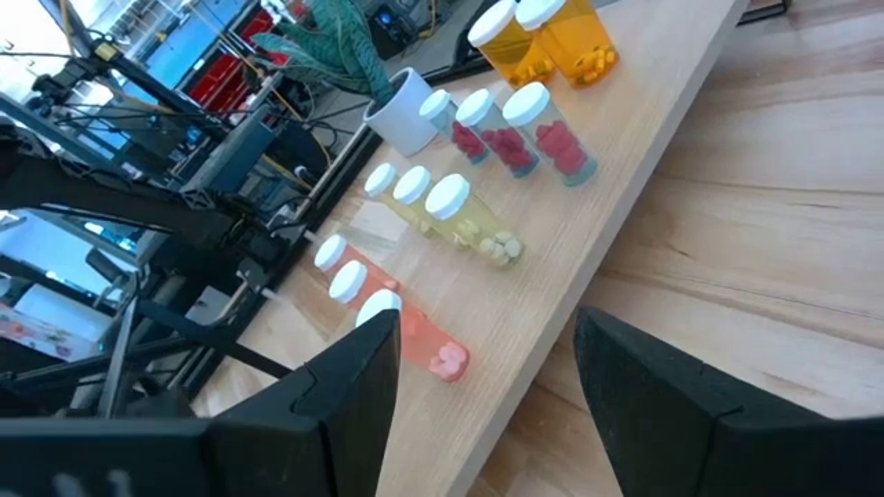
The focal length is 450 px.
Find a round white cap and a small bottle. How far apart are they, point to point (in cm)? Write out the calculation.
Round white cap: pixel (348, 282), depth ≈ 26.4 cm
Small bottle: pixel (532, 115), depth ≈ 24.2 cm
Offset in the image plane ≈ 13.9 cm
Depth offset = 26.4 − 24.2 = 2.2 cm
Total distance = √(offset in the image plane² + depth offset²) = √(13.9² + 2.2²) = 14.1 cm
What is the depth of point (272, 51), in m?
0.60
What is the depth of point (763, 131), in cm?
26.1
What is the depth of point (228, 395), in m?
0.65
